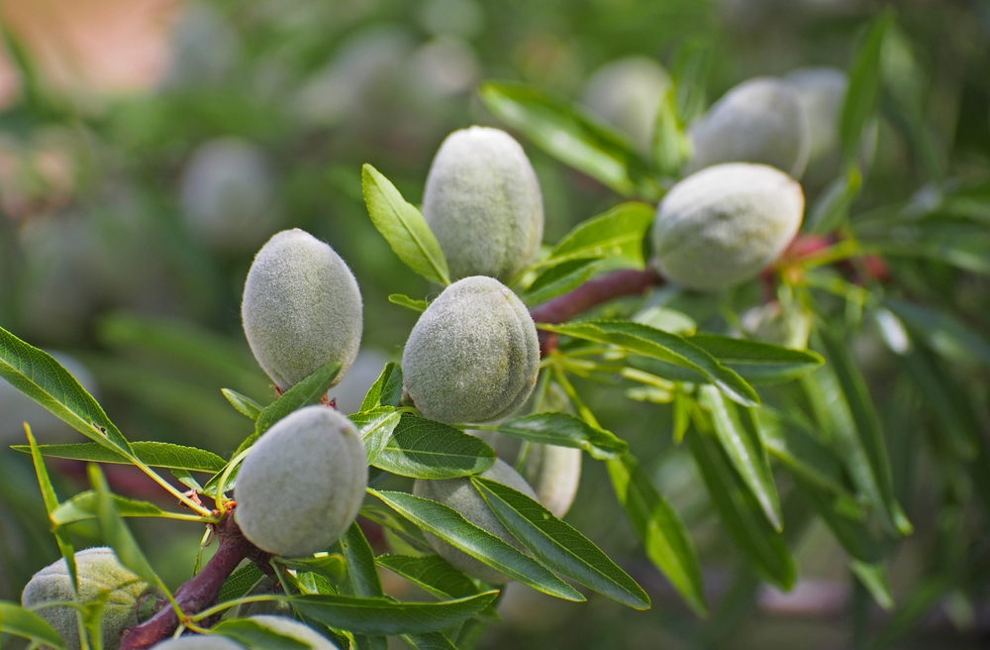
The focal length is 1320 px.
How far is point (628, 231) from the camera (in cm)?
35.3
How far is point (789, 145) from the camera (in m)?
0.378
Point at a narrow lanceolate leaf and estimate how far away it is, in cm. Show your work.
Position in the image: (660, 351)
Edges: (540, 325), (757, 394)
Size in the image = sqrt((757 - 540)**2 + (394 - 325)**2) = 228 px
Real size ~ 5.3 cm
Distance = focal length * real size / size in the image = 1320 * 5.3 / 228 = 30.7 cm
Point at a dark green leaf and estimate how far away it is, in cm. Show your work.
Position in the image: (403, 227)
Edges: (361, 168), (445, 283)
Size in the image = sqrt((445 - 361)**2 + (283 - 168)**2) = 142 px
Real size ~ 3.4 cm
Distance = focal length * real size / size in the image = 1320 * 3.4 / 142 = 31.6 cm
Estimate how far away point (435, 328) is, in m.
0.286
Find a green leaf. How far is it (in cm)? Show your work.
Position in the image: (140, 451)
Edges: (11, 447), (225, 463)
Size in the image = sqrt((225 - 11)**2 + (463 - 447)**2) = 215 px
Real size ~ 4.7 cm
Distance = focal length * real size / size in the image = 1320 * 4.7 / 215 = 28.9 cm
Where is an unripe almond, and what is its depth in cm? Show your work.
Position in the image: (300, 307)
Edges: (294, 230), (306, 377)
Size in the image = sqrt((306 - 294)**2 + (377 - 230)**2) = 147 px
Real size ~ 3.3 cm
Distance = focal length * real size / size in the image = 1320 * 3.3 / 147 = 29.6 cm
